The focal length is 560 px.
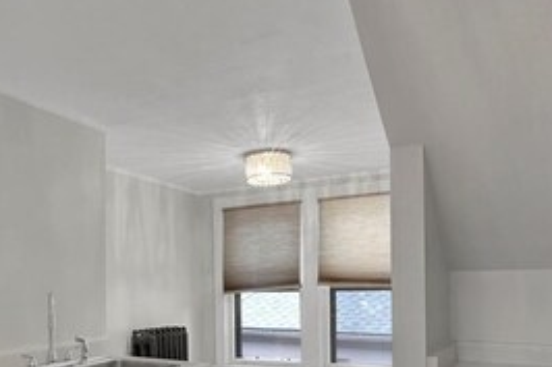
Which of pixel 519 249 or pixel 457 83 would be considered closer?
pixel 457 83

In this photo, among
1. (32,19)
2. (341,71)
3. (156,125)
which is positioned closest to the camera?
(32,19)

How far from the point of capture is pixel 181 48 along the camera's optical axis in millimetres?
2269

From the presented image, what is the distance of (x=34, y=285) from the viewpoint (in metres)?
2.62

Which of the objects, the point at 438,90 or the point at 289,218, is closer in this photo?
the point at 438,90

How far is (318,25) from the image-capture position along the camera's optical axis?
7.03 feet

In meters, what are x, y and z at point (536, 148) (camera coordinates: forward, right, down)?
(2.23, 0.96, -0.11)

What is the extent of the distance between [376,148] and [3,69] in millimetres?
2244

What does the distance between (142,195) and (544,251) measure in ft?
9.56

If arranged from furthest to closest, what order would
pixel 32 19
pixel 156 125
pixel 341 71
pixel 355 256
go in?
1. pixel 355 256
2. pixel 156 125
3. pixel 341 71
4. pixel 32 19

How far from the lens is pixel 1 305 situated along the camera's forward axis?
2.42 metres

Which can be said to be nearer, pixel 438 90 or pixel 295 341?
pixel 438 90

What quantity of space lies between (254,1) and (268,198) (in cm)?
295

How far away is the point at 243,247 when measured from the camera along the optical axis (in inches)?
192

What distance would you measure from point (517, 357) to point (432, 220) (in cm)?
85

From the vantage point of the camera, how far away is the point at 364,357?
4578mm

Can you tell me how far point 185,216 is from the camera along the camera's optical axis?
4.90m

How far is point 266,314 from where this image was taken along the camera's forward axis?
15.9 ft

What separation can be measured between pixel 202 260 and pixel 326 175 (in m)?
1.38

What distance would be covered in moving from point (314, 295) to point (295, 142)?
1.54 meters

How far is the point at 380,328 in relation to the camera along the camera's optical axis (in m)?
4.50

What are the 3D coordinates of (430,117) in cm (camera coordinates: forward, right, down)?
(226, 57, -23)

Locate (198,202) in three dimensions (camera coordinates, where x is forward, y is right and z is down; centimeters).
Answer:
(505, -72, 20)
